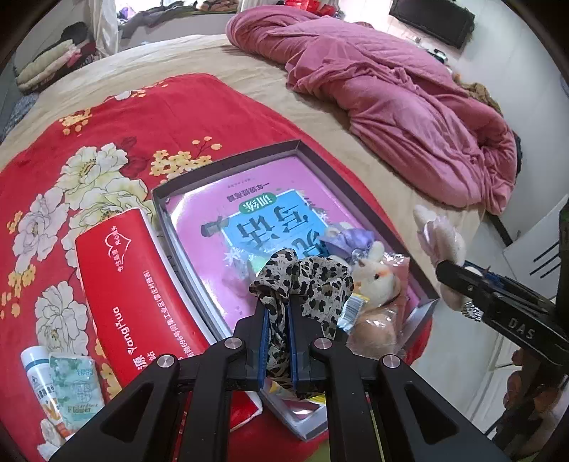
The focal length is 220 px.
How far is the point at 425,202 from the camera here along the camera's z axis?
362 millimetres

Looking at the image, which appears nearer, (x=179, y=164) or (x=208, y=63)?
(x=179, y=164)

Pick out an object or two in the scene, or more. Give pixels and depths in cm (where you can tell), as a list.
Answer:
- pale green sachet (76,387)
- crumpled leopard-print fabric scarf (302,281): 12.0 cm
- white bottle (36,366)
- red rectangular carton (125,277): 11.9 cm
- shallow dark-rimmed rectangular box (228,164): 26.7 cm
- red floral-patterned blanket (142,117): 32.5 cm

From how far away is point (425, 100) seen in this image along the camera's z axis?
1.104ft

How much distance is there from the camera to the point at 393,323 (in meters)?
0.182

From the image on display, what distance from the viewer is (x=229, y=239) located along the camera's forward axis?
0.238 metres

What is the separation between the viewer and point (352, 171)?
1.129 feet

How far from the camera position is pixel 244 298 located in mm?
210

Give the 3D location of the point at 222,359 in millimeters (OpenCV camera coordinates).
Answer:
(-21, 41, 68)

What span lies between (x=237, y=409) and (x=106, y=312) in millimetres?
102

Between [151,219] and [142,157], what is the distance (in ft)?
0.434

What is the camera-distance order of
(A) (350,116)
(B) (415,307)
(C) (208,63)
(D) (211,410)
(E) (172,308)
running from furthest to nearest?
(C) (208,63) → (A) (350,116) → (B) (415,307) → (E) (172,308) → (D) (211,410)

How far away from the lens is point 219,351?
71mm

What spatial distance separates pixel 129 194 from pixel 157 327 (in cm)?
21.9

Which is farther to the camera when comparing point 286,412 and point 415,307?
point 415,307

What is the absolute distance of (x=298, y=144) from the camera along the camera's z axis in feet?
1.018

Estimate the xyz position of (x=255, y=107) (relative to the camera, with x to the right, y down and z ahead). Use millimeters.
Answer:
(-52, -281, 390)

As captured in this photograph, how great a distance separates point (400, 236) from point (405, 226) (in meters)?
0.041
